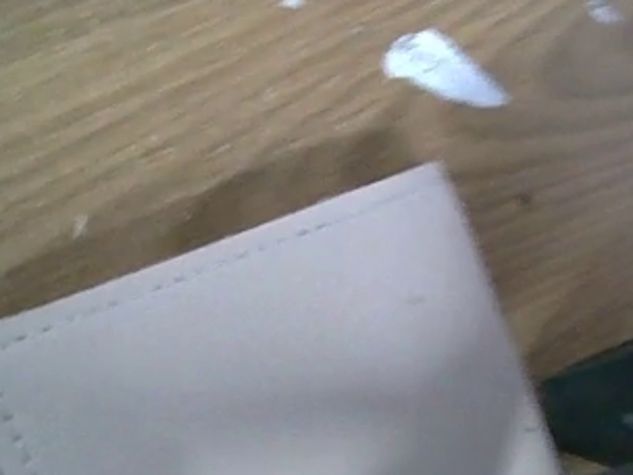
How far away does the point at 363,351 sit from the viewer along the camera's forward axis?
118 millimetres

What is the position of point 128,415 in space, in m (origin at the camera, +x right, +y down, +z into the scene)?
(-0.024, 0.024, 0.111)

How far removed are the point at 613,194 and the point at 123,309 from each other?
0.295ft

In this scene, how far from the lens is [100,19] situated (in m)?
0.13

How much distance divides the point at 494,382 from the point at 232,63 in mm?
65

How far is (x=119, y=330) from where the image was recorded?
0.11 metres

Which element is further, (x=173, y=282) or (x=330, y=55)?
(x=330, y=55)

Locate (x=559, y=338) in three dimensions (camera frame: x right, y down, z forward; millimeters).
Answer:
(44, 18, 143)

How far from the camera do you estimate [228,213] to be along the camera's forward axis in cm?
13.3

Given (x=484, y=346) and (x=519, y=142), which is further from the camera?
(x=519, y=142)

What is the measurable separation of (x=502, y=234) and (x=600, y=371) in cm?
3.0

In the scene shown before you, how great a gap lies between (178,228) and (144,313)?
0.83 inches

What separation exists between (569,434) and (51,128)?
9.8cm

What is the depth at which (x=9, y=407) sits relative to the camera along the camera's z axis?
0.363 ft

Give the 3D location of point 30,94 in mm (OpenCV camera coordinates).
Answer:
(-41, -20, 129)

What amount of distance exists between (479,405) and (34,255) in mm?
70

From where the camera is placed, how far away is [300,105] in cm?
13.7

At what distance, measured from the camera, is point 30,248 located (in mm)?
126

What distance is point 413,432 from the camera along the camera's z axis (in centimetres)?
11.8

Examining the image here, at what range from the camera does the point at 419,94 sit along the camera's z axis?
0.14m

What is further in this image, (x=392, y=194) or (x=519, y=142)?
(x=519, y=142)
